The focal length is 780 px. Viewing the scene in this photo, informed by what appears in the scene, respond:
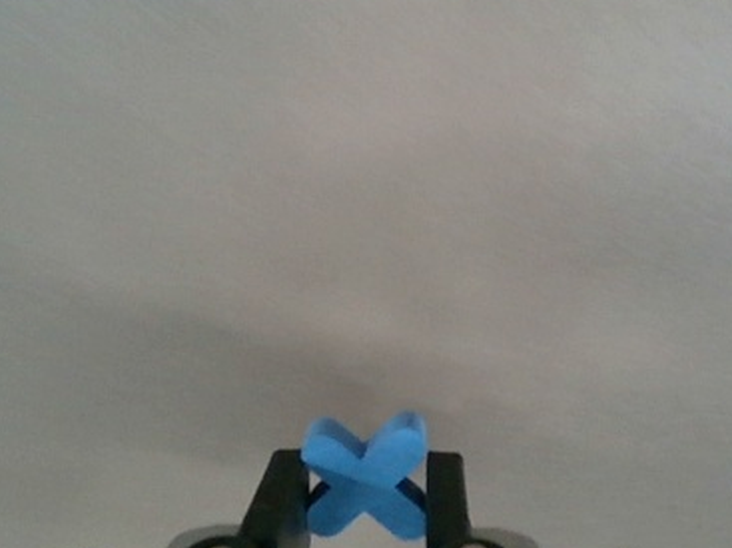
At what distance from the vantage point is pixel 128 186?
0.174 metres

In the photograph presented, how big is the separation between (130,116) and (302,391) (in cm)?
7.3

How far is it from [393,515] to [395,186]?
0.222ft

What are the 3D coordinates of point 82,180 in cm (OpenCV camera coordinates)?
(-6.3, -2.1, 17.5)

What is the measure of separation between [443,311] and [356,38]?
63 millimetres

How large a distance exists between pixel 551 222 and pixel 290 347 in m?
0.066

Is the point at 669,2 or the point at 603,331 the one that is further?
the point at 603,331

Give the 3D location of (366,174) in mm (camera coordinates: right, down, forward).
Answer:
(0, -22, 168)

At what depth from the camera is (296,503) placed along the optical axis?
0.148 m

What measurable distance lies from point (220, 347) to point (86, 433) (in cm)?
4.1

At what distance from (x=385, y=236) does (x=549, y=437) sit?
0.061 meters

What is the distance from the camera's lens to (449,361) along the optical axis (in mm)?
178

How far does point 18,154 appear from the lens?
0.572ft

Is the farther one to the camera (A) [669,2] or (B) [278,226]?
(B) [278,226]

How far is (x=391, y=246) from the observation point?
17.2 cm

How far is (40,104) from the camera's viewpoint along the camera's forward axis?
0.560 ft

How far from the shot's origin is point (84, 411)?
19.0 cm

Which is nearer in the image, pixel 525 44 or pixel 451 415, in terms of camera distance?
pixel 525 44

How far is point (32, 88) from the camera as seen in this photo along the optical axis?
170 mm

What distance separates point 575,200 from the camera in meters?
0.165

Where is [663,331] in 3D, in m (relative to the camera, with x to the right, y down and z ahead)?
(0.067, 0.013, 0.171)
